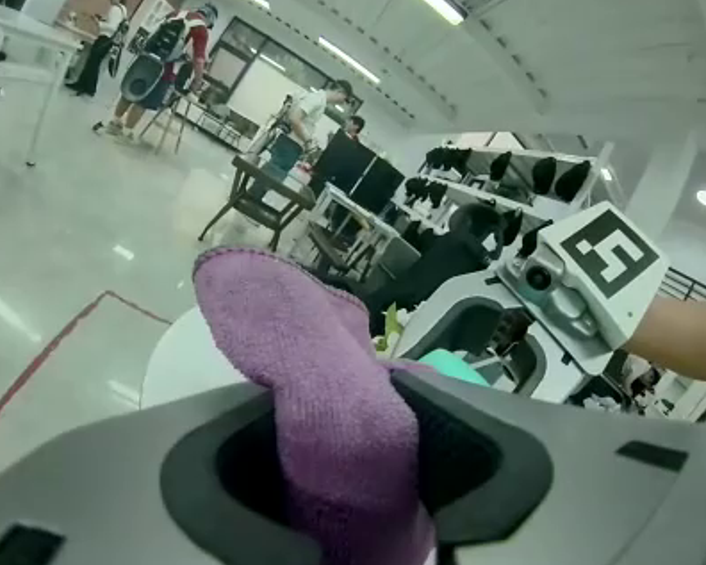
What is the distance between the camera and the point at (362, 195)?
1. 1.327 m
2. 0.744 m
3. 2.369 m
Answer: 3
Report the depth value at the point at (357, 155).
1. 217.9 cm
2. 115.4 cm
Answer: 1
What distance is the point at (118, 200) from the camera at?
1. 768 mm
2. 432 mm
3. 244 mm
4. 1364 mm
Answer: 4
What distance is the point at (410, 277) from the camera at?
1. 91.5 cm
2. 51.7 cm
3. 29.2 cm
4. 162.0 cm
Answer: 1
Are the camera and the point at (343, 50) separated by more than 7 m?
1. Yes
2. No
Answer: 2
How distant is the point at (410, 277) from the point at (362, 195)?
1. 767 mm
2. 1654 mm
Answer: 2
